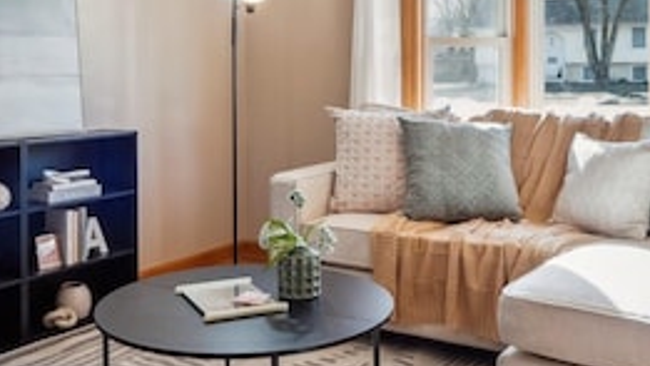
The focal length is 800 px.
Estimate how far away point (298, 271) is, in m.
2.227
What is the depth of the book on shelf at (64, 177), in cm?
345.2
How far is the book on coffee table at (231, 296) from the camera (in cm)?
221.7
